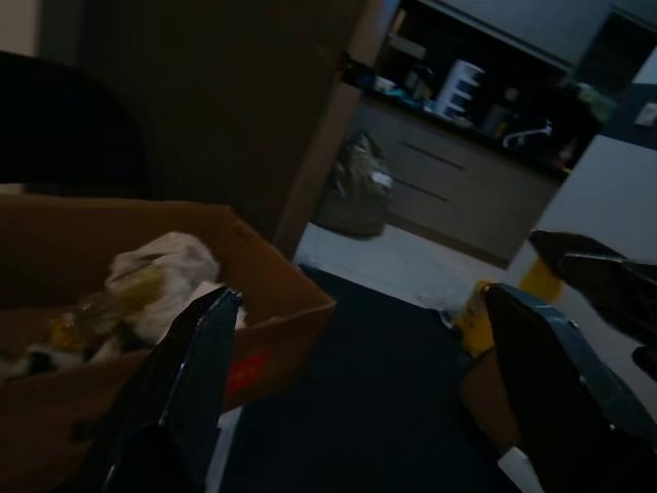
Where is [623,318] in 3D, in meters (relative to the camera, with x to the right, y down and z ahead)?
(0.126, 0.033, 0.184)

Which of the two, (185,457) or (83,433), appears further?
(83,433)

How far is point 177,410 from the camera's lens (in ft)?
0.23

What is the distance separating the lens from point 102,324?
50.7 cm

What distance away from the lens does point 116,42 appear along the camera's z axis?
0.83 m

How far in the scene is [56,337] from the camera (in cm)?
52.1

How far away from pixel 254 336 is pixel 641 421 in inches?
17.62

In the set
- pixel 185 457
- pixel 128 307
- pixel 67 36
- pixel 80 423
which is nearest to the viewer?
pixel 185 457

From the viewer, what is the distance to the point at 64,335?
51.9 cm

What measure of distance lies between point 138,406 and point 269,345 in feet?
1.53

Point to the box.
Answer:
(277, 309)

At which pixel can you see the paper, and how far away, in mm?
(154,277), 523 mm

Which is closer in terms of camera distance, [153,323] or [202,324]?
[202,324]

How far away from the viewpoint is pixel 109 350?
0.48 metres

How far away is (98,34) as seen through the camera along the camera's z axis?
824 mm

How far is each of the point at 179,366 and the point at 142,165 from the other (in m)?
0.82

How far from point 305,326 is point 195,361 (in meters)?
0.48

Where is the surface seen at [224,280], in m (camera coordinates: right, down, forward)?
(-0.210, 0.070, 0.780)

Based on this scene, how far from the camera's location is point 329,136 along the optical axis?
2.799ft
